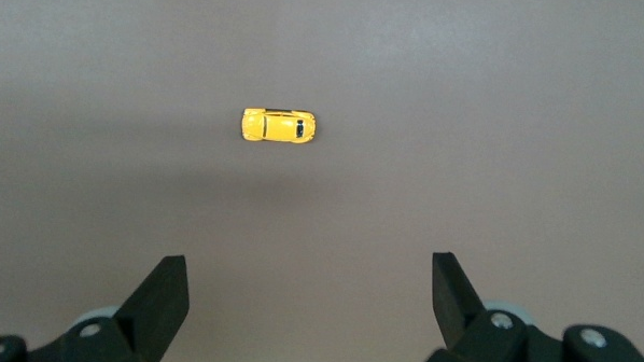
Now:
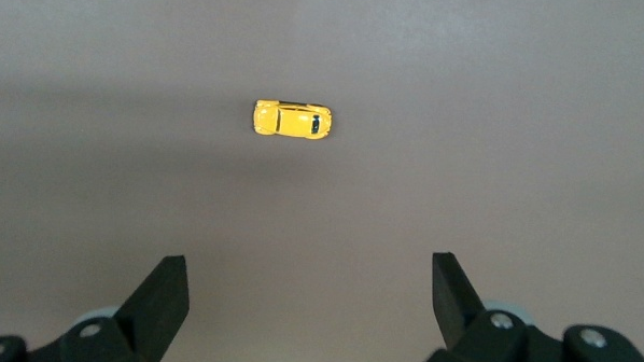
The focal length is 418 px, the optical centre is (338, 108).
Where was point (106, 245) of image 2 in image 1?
[105, 254]
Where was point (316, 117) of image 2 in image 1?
[300, 122]
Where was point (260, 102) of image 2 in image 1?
[247, 111]
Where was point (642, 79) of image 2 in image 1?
[606, 73]
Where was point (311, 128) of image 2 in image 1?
[296, 133]
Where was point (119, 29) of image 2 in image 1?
[113, 48]
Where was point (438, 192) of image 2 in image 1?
[421, 189]
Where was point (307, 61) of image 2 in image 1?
[290, 71]
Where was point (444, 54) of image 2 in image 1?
[418, 58]
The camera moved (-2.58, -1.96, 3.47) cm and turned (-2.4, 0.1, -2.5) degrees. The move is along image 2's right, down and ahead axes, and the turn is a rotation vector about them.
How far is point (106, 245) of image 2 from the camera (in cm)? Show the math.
In image 1: (105, 254)
Lens distortion: small
With the camera's turn undone = (105, 254) rotated by (2.4, -0.1, 2.5) degrees = (101, 225)
Disparity in y = 225 - 245 = -20 px
Pixels from centre = 225 - 108 = 117 px
Depth = (focal length · move down - pixels from centre · move ahead) / disparity = (418 · (-1.96) - 117 · 3.47) / (-20) = (-819.28 - 405.99) / (-20) = -1225.27 / (-20) = 61.3 cm
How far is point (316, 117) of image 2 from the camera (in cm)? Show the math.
In image 1: (300, 122)
Lens distortion: small
With the camera's turn undone = (300, 122) rotated by (2.4, -0.1, 2.5) degrees = (299, 103)
Disparity in x = 299 - 316 = -17 px
Pixels from centre = 299 - 338 = -39 px
Depth = (focal length · move right - pixels from centre · move ahead) / disparity = (418 · (-2.58) - (-39) · 3.47) / (-17) = (-1078.44 - (-135.33)) / (-17) = -943.11 / (-17) = 55.5 cm
